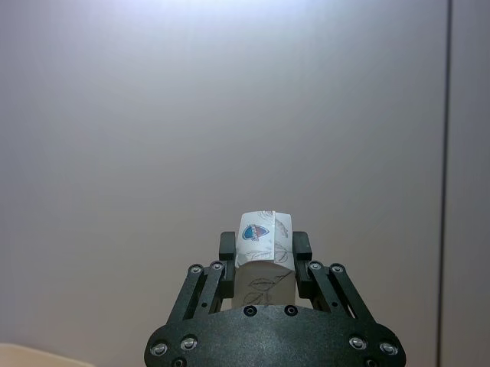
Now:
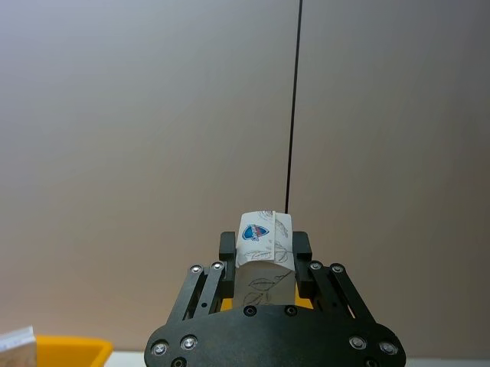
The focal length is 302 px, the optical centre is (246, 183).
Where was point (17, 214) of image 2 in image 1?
[158, 299]
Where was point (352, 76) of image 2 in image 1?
out of view
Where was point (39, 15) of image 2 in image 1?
[202, 131]
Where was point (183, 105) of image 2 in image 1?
[319, 207]
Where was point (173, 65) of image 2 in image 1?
[311, 169]
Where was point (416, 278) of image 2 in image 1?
out of view
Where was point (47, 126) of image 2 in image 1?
[194, 221]
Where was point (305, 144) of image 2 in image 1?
[460, 257]
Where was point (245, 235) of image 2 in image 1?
moved
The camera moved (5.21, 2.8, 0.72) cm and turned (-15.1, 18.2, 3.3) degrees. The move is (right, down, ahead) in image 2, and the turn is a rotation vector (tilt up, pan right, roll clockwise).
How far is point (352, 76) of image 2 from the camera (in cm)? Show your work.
Same point in image 1: out of view, so can't triangulate
Depth by eye ≈ 42.5 cm
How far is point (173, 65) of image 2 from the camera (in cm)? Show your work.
Same point in image 1: (311, 169)
Lens distortion: small
Without the rotation = (311, 169) rotated by (15.1, -18.2, -3.3) degrees = (211, 86)
Disparity in x = 211 - 173 = 38 px
Pixels from centre = 211 - 246 = -35 px
Depth = (focal length * move right - pixels from centre * move ahead) / disparity = (302 * 5.21 - (-35) * 0.72) / 38 = (1573.42 - (-25.2)) / 38 = 1598.62 / 38 = 42.1 cm
